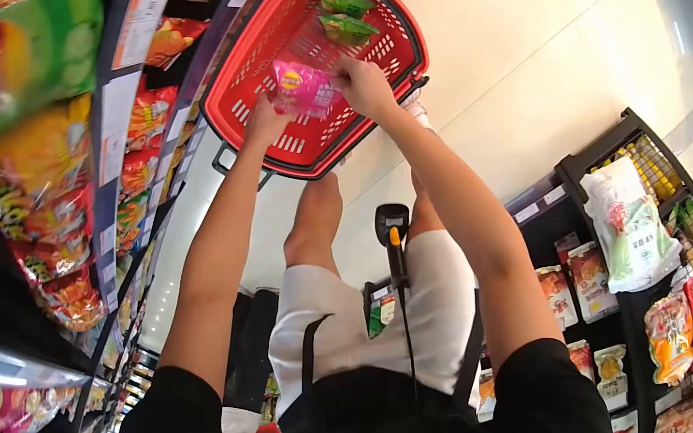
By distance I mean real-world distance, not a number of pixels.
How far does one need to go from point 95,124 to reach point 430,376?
1.869 ft

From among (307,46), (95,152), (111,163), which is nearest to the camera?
(95,152)

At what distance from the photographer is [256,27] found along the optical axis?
0.456 m

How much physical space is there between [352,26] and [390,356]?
2.146 ft

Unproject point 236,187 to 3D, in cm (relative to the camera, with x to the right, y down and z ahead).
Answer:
(-15.6, -4.2, 40.3)

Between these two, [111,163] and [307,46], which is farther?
[307,46]

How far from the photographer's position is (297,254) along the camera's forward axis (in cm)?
63.1

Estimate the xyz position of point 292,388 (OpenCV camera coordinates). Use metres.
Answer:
(-0.094, 0.318, 0.476)

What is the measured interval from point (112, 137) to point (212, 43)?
27.7 cm

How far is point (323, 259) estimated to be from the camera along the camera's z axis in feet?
2.139

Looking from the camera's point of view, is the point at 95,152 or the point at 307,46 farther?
the point at 307,46

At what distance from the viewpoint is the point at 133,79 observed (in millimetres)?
225

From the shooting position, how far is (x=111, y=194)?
0.341m

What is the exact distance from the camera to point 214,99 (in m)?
0.567

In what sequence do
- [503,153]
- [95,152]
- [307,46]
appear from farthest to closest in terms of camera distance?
[503,153] → [307,46] → [95,152]

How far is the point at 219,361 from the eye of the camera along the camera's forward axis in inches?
10.24

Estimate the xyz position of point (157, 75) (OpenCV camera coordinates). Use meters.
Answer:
(-0.357, -0.282, 0.443)

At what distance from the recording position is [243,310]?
63.68 inches

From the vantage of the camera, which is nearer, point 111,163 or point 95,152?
point 95,152

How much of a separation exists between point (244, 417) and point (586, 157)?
1.895 metres

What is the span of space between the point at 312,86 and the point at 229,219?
26.1 cm

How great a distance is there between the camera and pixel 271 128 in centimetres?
47.9

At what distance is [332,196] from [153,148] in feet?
1.567
